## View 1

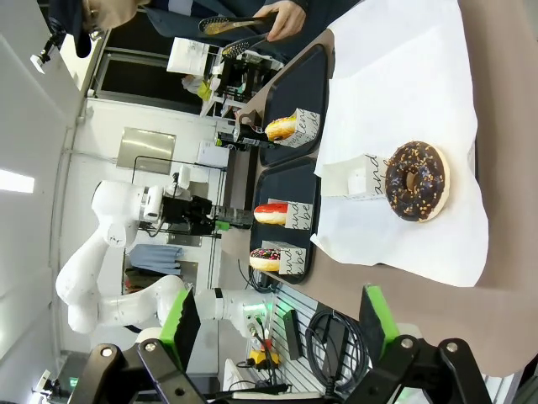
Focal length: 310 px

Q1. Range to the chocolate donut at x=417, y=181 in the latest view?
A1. 30cm

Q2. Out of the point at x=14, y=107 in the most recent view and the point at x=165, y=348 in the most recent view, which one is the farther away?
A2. the point at x=14, y=107 in the most recent view

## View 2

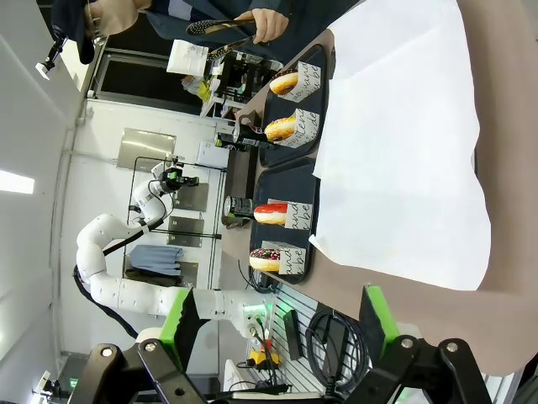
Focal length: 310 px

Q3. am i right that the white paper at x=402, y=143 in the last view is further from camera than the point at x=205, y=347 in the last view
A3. nope

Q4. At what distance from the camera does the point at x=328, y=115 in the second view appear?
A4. 49cm

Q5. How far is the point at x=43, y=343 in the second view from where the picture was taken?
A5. 301cm

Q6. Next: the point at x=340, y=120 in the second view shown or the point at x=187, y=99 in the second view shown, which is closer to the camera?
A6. the point at x=340, y=120 in the second view shown

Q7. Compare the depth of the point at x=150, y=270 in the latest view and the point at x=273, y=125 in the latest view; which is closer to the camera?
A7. the point at x=273, y=125 in the latest view

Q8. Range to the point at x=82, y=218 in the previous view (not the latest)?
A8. 370cm

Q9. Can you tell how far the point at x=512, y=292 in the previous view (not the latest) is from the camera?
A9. 21cm

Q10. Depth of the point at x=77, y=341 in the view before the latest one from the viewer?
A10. 359cm

